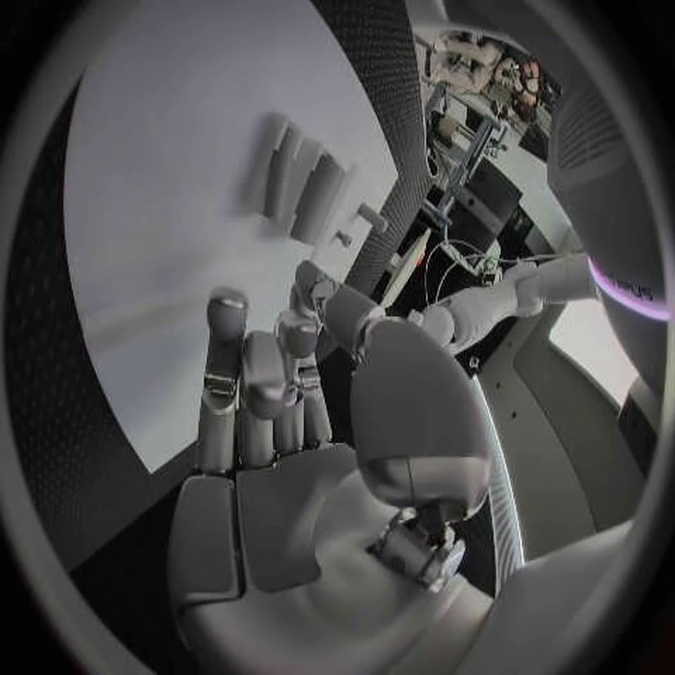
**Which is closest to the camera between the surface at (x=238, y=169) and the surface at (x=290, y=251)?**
The surface at (x=238, y=169)

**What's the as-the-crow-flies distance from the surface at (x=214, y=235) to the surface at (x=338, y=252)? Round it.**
19 cm

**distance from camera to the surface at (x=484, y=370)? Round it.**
216 cm

